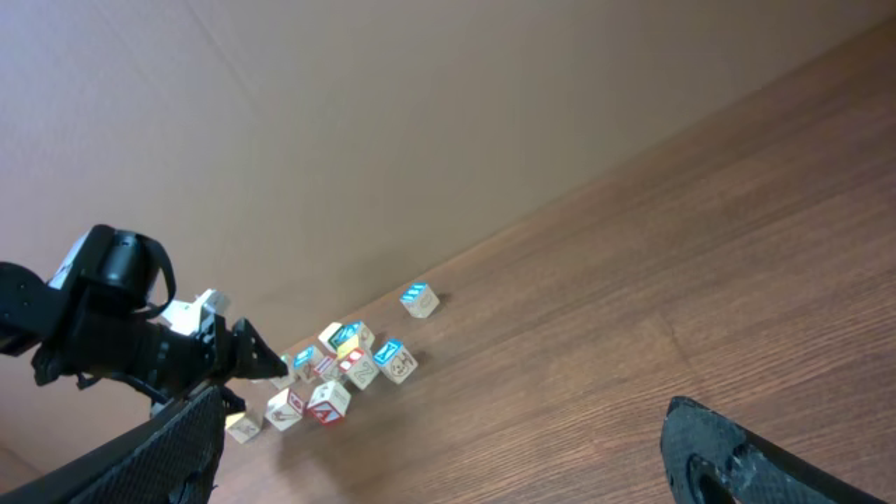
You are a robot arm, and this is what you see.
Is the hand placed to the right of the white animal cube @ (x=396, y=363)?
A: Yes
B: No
A
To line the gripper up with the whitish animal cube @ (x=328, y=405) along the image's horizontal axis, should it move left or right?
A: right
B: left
B
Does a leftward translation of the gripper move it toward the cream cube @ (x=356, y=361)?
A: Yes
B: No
A
